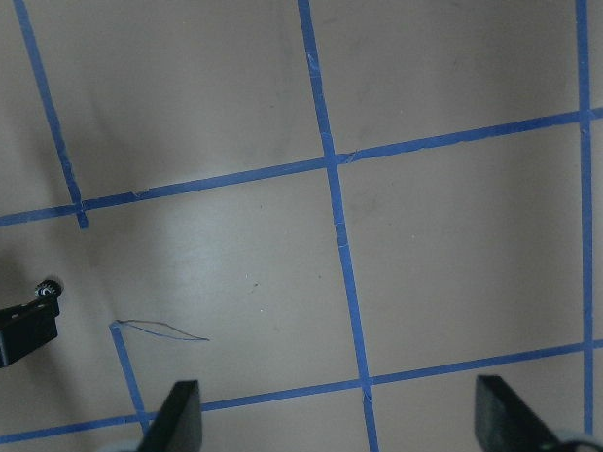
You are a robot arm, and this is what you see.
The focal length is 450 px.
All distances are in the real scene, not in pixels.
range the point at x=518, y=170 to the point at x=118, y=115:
37.8 cm
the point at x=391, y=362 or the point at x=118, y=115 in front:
the point at x=118, y=115
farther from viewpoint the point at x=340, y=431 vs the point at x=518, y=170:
the point at x=340, y=431
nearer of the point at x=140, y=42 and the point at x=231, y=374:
the point at x=140, y=42
